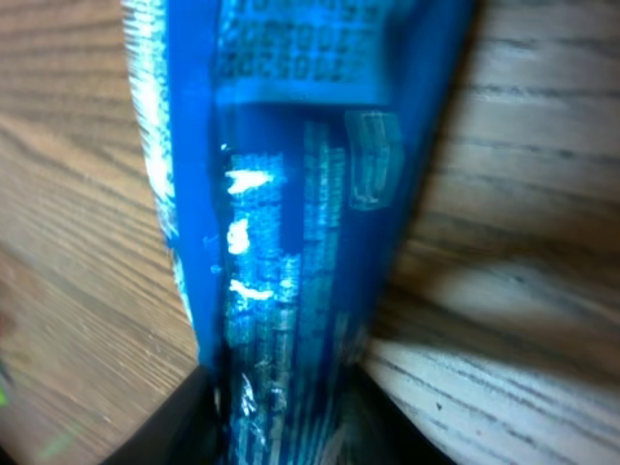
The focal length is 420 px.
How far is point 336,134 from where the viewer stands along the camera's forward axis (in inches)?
2.69

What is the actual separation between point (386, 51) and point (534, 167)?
0.033 meters

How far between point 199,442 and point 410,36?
0.078 metres

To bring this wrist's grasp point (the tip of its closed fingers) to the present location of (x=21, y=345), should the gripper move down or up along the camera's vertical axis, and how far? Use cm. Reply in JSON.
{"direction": "down", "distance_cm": 3.9}

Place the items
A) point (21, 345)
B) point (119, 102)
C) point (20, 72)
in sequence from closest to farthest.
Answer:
point (119, 102)
point (20, 72)
point (21, 345)

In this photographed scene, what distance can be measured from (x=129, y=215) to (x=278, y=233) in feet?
0.303

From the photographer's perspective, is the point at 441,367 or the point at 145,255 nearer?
the point at 441,367

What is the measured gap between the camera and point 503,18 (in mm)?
70

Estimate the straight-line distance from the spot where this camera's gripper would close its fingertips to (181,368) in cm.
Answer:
8.3

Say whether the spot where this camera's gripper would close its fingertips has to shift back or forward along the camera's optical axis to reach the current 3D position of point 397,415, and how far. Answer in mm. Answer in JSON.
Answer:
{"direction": "back", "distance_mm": 26}

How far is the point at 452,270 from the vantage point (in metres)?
0.091

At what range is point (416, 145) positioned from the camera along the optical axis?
0.078m

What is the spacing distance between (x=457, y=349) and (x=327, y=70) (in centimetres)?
6.8

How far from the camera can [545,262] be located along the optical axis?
81 mm

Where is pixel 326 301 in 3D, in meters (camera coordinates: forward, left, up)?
(0.076, -0.003, -0.013)

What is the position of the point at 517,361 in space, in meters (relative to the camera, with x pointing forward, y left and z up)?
(0.091, -0.044, -0.027)

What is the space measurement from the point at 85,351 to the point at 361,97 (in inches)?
7.94

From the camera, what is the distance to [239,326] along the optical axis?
76 millimetres

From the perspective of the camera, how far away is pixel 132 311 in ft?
0.546

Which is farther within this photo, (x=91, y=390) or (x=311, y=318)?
(x=91, y=390)

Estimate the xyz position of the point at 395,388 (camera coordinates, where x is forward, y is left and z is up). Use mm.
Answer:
(111, -22, -40)

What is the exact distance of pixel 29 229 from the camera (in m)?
0.188

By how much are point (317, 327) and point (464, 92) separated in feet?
0.165

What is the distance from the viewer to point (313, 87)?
66mm

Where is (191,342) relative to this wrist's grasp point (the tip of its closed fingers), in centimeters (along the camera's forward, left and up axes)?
(5.7, 3.6, -0.6)

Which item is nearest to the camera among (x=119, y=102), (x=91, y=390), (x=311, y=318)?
(x=311, y=318)

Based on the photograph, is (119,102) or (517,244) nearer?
(517,244)
